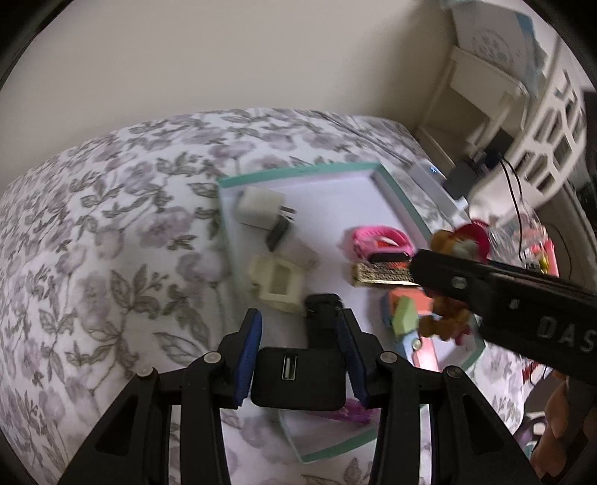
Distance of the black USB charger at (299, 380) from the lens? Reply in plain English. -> From the lens, the black USB charger at (299, 380) is about 9.0 cm away.
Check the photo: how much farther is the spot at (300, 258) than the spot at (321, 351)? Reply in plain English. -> The extra depth of the spot at (300, 258) over the spot at (321, 351) is 9.2 cm.
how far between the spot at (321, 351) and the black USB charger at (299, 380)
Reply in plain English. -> The straight-line distance between the spot at (321, 351) and the black USB charger at (299, 380) is 1.7 cm.
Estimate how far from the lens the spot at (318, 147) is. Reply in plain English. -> From where the picture was taken, the spot at (318, 147) is about 34.9 cm away.
